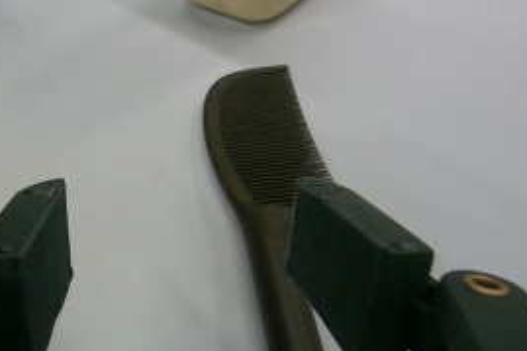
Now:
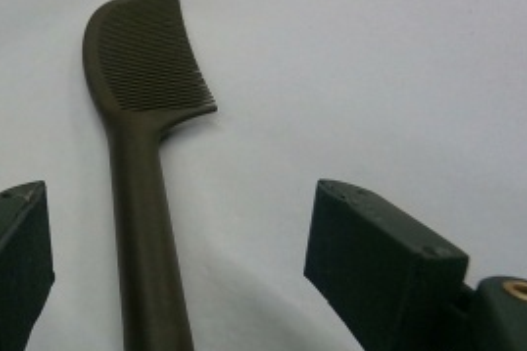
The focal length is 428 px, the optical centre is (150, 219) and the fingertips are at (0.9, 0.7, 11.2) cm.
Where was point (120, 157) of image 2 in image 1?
[258, 253]
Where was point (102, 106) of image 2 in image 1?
[232, 193]
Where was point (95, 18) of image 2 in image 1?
[213, 93]
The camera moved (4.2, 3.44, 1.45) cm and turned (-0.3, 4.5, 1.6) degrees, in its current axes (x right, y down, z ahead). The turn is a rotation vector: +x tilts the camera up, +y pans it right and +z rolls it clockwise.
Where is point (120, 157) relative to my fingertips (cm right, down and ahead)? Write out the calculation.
Match in image 1: (258, 253)
Lens distortion: small
Corrected for the turn = (258, 253) rotated by (0.3, -4.5, -1.6) degrees = (224, 248)
Shift in x = 224 - 120 = 104 px
Pixels from centre = 224 - 150 = 74 px
Depth = (focal length * move right - pixels from centre * move ahead) / shift = (428 * 4.2 - 74 * 1.45) / 104 = (1797.6 - 107.3) / 104 = 1690.3 / 104 = 16.3 cm
Right of the camera = (x - centre x) * depth / focal length = (120 - 150) * 16.3 / 428 = -1.1 cm
Down from the camera = (y - centre y) * depth / focal length = (157 - 219) * 16.3 / 428 = -2.4 cm
From the fingertips = (right, down, depth) - fingertips = (-1.1, -2.4, 16.3) - (0.9, 0.7, 11.2) = (-2.0, -3.1, 5.1) cm
If I closed now, would that point be between the fingertips? no
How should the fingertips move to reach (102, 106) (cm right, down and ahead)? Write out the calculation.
Match in image 1: (232, 193)
Lens distortion: small
Corrected for the turn = (232, 193) rotated by (0.3, -4.5, -1.6) degrees = (197, 189)
Shift in x = 197 - 102 = 95 px
Pixels from centre = 197 - 150 = 47 px
Depth = (focal length * move right - pixels from centre * move ahead) / shift = (428 * 4.2 - 47 * 1.45) / 95 = (1797.6 - 68.15) / 95 = 1729.45 / 95 = 18.2 cm
Right of the camera = (x - centre x) * depth / focal length = (102 - 150) * 18.2 / 428 = -2.0 cm
Down from the camera = (y - centre y) * depth / focal length = (106 - 219) * 18.2 / 428 = -4.8 cm
From the fingertips = (right, down, depth) - fingertips = (-2.0, -4.8, 18.2) - (0.9, 0.7, 11.2) = (-2.9, -5.5, 7.0) cm
If I closed now, would that point be between the fingertips? no
